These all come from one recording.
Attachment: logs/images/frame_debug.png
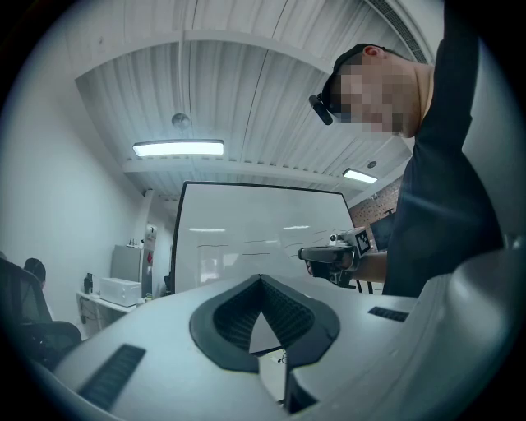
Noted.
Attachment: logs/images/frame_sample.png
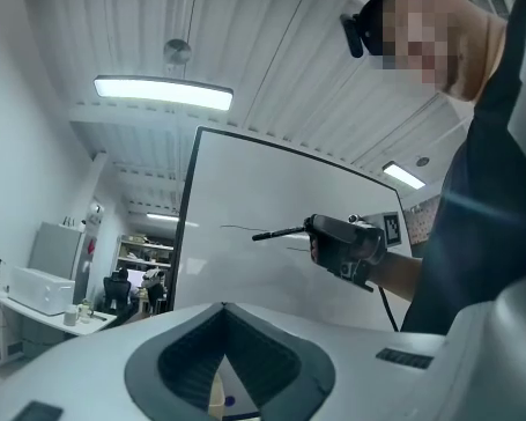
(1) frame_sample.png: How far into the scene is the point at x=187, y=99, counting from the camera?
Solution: The depth is 116.2cm.
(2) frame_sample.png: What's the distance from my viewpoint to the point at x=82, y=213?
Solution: 159.5cm from the camera.
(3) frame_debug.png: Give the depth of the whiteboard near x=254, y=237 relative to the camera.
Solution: It's roughly 61.5cm from the lens.
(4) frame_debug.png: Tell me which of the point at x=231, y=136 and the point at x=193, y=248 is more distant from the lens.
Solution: Looks like the point at x=231, y=136.
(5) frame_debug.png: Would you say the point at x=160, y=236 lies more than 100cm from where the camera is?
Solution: Yes
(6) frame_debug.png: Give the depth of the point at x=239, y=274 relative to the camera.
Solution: 51.9cm or so.
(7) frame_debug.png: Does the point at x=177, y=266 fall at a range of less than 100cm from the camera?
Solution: Yes
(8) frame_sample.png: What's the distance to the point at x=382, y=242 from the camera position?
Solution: I'd estimate 28.5cm.
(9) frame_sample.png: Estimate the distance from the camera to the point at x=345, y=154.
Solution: Roughly 252.9cm from the viewpoint.
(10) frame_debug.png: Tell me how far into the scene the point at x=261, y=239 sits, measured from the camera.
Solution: I'd estimate 62.1cm.
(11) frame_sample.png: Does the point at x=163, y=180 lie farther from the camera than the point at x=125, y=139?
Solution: Yes
